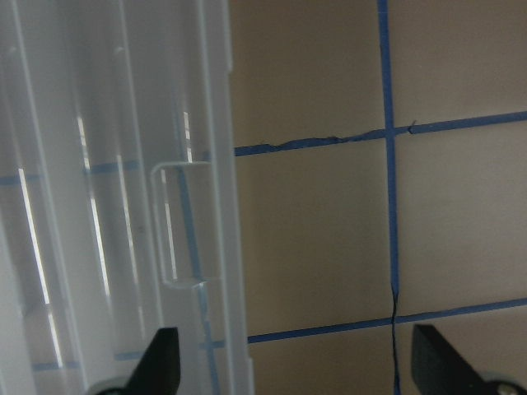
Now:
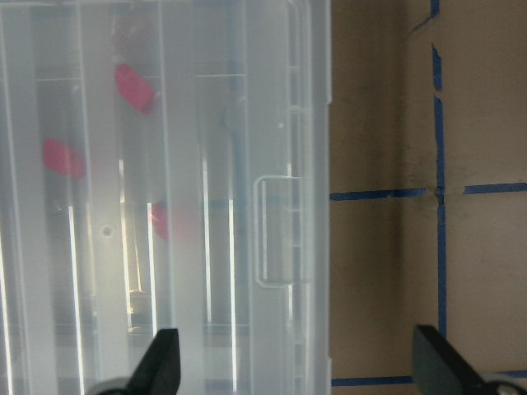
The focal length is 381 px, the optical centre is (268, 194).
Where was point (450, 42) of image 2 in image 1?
out of view
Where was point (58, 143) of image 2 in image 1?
out of view
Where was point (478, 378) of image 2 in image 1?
on the gripper
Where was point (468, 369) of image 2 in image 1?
on the gripper
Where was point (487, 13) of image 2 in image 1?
out of view
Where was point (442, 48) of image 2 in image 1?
out of view
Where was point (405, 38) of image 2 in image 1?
out of view
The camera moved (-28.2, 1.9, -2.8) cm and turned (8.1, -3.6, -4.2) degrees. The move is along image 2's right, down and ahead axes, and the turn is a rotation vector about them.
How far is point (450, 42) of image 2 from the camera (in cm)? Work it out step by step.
In image 1: out of view, so can't triangulate
Estimated depth ≈ 44.3 cm
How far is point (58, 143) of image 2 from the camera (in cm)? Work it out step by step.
In image 1: out of view, so can't triangulate
Estimated depth ≈ 34.2 cm
